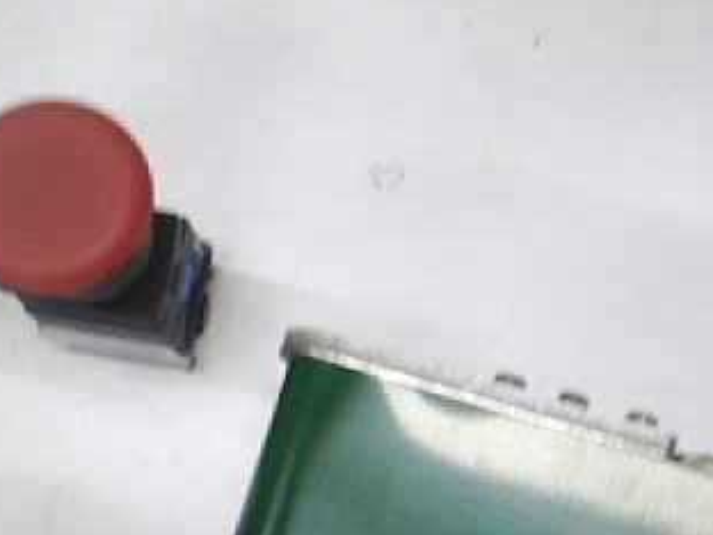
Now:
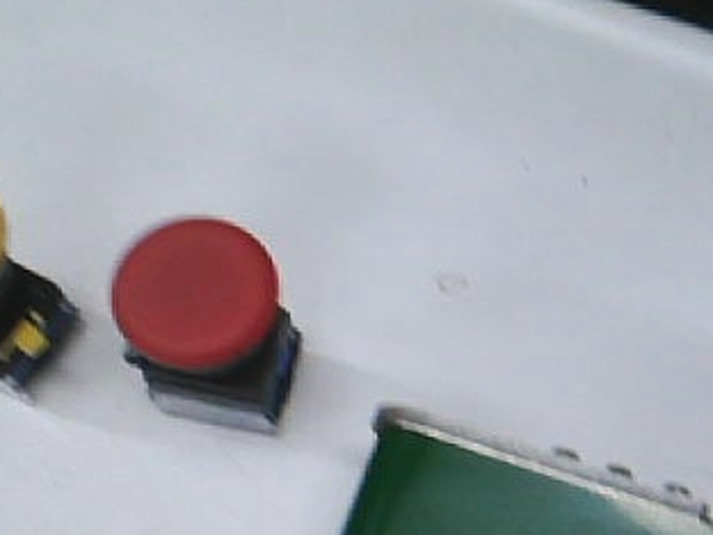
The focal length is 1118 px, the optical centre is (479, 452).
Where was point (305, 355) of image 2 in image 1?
[220, 273]
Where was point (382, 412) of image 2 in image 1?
[290, 339]
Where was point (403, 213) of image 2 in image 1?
[330, 101]
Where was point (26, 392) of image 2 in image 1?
out of view
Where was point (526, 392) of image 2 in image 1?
[478, 306]
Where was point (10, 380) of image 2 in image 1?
out of view
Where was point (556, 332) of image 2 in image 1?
[511, 235]
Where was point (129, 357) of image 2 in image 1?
out of view
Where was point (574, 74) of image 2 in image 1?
out of view
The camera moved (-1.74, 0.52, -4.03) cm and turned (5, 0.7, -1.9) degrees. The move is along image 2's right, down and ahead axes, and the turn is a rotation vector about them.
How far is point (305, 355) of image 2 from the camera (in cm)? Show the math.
Same point in image 1: (220, 273)
Lens distortion: small
Corrected for the turn = (220, 273) rotated by (-5, -0.7, 1.9) degrees = (213, 363)
Shift in x = 213 − 305 = -92 px
Pixels from centre = 213 − 479 = -266 px
Depth = (focal length × move right − pixels from centre × move ahead) / shift = (1118 × (-1.74) − (-266) × (-4.03)) / (-92) = (-1945.32 − 1071.98) / (-92) = -3017.3 / (-92) = 32.8 cm
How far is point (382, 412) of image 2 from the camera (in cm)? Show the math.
Same point in image 1: (290, 339)
Lens distortion: small
Corrected for the turn = (290, 339) rotated by (-5, -0.7, 1.9) degrees = (279, 430)
Shift in x = 279 − 382 = -103 px
Pixels from centre = 279 − 479 = -200 px
Depth = (focal length × move right − pixels from centre × move ahead) / shift = (1118 × (-1.74) − (-200) × (-4.03)) / (-103) = (-1945.32 − 806) / (-103) = -2751.32 / (-103) = 26.7 cm
